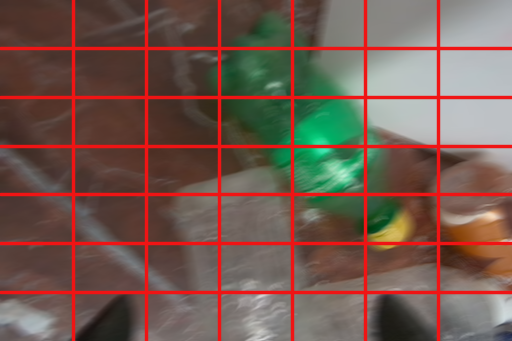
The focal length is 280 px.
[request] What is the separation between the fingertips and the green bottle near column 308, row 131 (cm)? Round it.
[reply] The separation between the fingertips and the green bottle near column 308, row 131 measures 9 cm.
